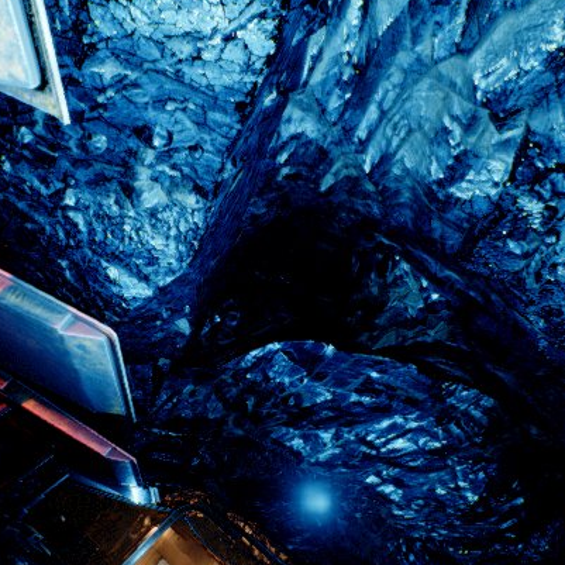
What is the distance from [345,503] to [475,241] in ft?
20.7

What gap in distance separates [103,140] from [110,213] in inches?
23.1

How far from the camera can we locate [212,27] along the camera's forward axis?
1546mm

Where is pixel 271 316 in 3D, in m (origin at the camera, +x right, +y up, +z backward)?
(-0.17, -0.45, -5.58)

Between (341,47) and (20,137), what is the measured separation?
159cm

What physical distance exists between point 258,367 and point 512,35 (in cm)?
347

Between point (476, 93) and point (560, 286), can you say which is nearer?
point (476, 93)

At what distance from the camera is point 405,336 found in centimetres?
482

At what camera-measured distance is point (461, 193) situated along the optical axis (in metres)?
3.14

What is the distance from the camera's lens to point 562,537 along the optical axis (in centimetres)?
480

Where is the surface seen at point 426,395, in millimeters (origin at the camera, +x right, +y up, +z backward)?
(1430, -1181, -4704)

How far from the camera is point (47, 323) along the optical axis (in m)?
2.87

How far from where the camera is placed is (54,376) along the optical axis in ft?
12.3

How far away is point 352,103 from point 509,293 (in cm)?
182

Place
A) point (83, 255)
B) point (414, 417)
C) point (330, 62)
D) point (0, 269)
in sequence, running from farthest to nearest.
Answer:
point (414, 417) → point (0, 269) → point (83, 255) → point (330, 62)

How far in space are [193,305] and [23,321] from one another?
49.2 inches

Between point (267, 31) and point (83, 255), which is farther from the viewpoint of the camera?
point (83, 255)

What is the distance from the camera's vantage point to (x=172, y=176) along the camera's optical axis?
7.63ft

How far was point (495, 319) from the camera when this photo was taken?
3.89m

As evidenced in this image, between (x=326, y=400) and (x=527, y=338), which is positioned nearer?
(x=527, y=338)

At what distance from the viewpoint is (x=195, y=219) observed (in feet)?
8.47

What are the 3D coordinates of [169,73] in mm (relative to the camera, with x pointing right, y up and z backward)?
(-425, 746, -1716)

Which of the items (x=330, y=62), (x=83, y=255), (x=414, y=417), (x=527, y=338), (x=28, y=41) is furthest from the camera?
(x=414, y=417)
